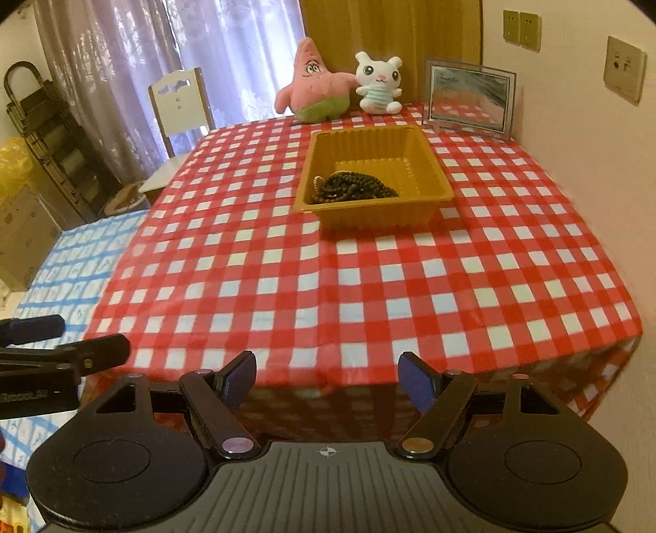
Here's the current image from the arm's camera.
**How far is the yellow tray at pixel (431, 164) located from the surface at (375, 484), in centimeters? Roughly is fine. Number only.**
45

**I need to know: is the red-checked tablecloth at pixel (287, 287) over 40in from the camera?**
nope

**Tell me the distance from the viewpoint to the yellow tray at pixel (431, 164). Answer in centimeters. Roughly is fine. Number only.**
42

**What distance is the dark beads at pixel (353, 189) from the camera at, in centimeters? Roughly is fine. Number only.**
42

